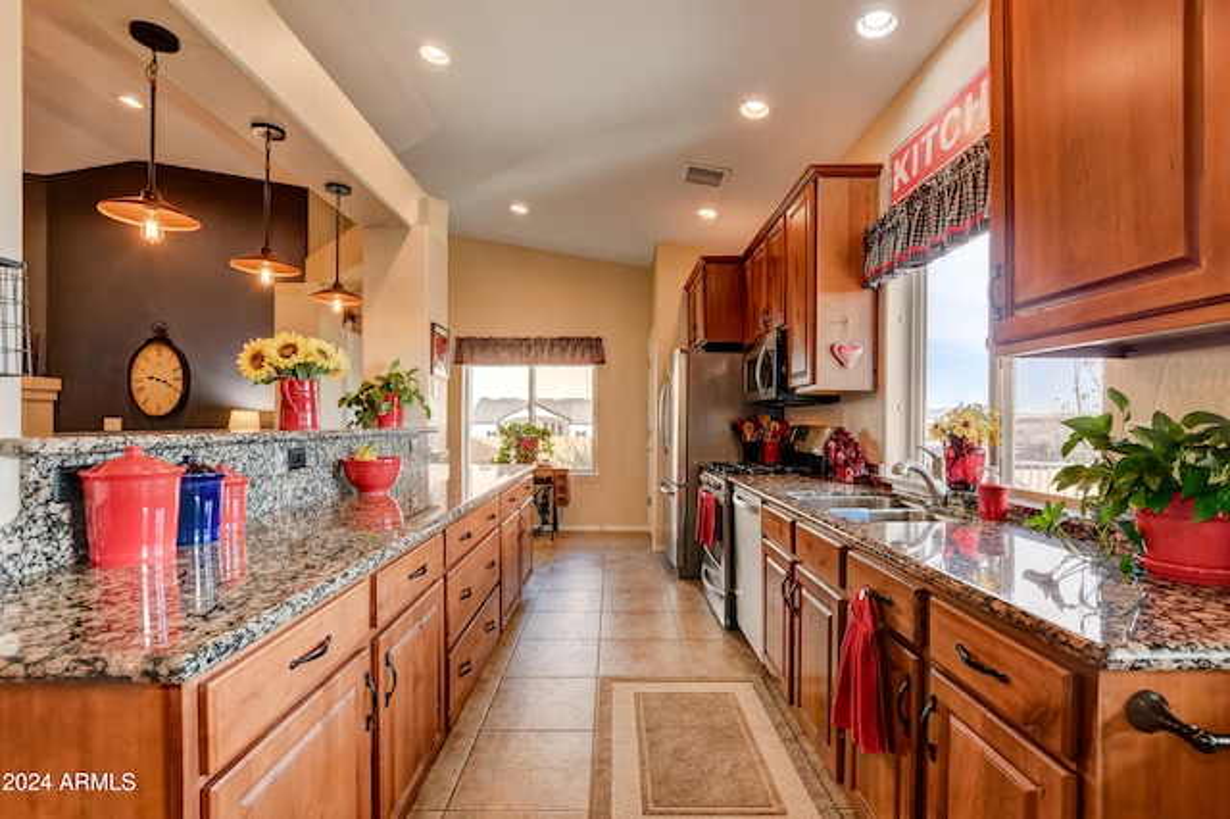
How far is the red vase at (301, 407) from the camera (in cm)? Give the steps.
Edges: (298, 378), (298, 431)
Actual size: about 19.5 cm
Size in the image = 431 - 378 = 53 px
Focal length: about 580 px
Distance = focal length * actual size / size in the image = 580 * 19.5 / 53 = 213.4 cm
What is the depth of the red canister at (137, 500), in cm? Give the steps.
Edges: (129, 445), (129, 566)
Actual size: about 25.8 cm
Size in the image = 566 - 445 = 121 px
Distance = focal length * actual size / size in the image = 580 * 25.8 / 121 = 123.7 cm
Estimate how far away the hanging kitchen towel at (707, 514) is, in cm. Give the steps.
Edges: (710, 490), (707, 548)
Actual size: about 36.7 cm
Size in the image = sqrt((710 - 707)^2 + (548 - 490)^2) = 58 px
Distance = focal length * actual size / size in the image = 580 * 36.7 / 58 = 367.0 cm
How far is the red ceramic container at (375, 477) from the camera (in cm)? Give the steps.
Edges: (341, 466), (402, 463)
Actual size: about 25.1 cm
Size in the image = sqrt((402 - 341)^2 + (466 - 463)^2) = 61 px
Distance = focal length * actual size / size in the image = 580 * 25.1 / 61 = 238.7 cm
